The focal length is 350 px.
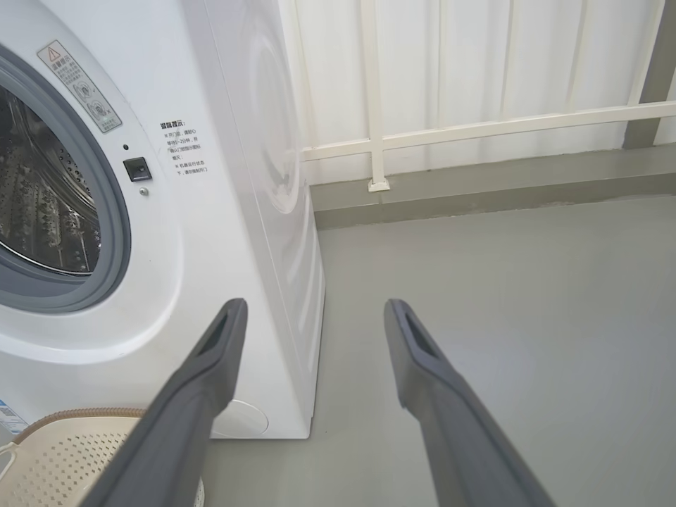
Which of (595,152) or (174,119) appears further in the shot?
(595,152)

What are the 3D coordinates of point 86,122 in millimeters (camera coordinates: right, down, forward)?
(-228, -119, 290)

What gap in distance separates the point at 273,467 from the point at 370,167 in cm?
91.8

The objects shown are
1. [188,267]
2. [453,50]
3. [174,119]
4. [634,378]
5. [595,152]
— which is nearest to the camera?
[174,119]

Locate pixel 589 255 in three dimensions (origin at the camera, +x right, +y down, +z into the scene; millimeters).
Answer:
(601, 6, 875)

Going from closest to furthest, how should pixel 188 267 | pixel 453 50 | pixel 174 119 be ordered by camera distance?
pixel 174 119
pixel 188 267
pixel 453 50

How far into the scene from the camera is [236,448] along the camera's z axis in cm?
54.4

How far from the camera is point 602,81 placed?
1.05 m

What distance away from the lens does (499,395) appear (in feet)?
1.91

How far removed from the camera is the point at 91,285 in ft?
1.29

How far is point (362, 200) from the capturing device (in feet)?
3.64

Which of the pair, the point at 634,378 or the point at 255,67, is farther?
the point at 634,378

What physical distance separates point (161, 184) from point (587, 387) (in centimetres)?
68.0

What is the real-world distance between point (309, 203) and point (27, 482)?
642mm

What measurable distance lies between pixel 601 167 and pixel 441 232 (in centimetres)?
55.0

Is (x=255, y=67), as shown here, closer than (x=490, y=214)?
Yes

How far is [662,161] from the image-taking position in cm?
111.2

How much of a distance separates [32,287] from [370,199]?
0.88 m

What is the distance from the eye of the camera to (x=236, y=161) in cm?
31.3

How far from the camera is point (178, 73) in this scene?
0.834ft

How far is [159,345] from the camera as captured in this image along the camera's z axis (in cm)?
41.8

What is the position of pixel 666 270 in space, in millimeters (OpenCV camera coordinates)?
(714, 36, 795)

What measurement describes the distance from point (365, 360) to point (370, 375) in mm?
36
